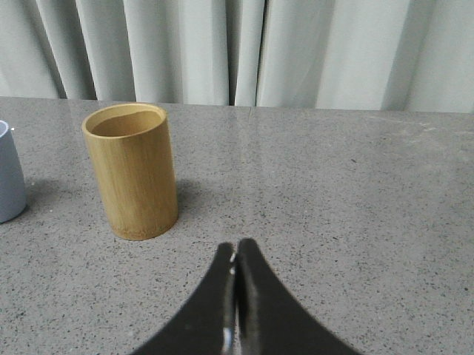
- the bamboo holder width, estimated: 76 millimeters.
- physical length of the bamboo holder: 147 millimeters.
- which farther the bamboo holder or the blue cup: The blue cup.
